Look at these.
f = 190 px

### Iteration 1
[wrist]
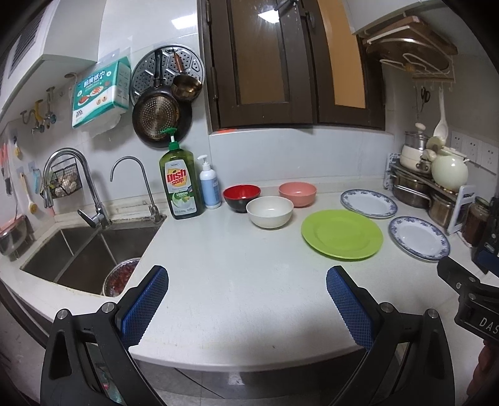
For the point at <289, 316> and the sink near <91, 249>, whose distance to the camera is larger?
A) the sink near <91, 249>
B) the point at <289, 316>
A)

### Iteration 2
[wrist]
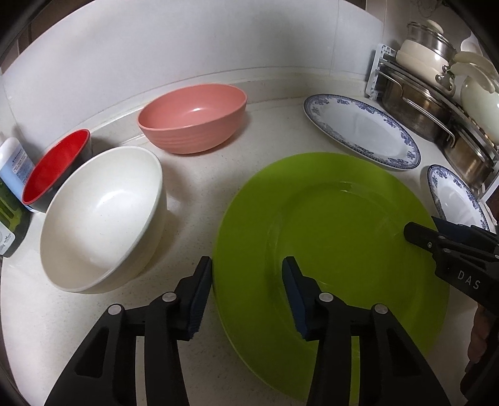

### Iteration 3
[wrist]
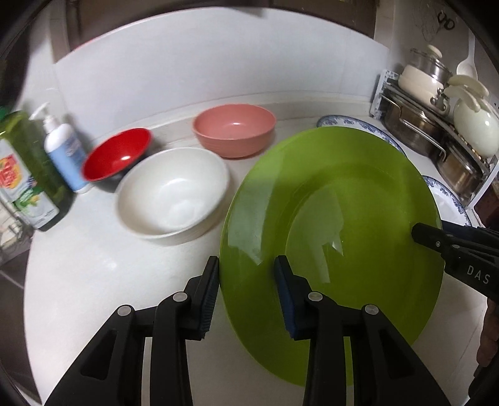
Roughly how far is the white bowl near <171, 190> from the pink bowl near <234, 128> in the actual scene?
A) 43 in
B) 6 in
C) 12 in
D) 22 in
B)
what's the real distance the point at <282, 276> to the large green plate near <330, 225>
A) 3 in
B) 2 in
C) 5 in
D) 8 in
A)
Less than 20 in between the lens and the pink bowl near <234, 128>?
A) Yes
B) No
A)
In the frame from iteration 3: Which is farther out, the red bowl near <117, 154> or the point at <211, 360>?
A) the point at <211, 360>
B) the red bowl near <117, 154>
B)
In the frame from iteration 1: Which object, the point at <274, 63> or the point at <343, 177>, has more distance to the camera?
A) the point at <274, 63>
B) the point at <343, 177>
B)
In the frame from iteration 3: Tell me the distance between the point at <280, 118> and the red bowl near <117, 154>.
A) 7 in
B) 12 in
B)
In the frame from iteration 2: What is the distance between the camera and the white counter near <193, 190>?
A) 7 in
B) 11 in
A)
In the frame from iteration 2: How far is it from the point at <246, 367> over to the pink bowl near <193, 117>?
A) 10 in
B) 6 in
A)
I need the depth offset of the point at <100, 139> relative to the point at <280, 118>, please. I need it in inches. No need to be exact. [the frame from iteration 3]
-4 in.
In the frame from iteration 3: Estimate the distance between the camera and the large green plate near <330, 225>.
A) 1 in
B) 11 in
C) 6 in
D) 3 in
C)
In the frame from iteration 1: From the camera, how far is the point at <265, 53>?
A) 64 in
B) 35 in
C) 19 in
C)
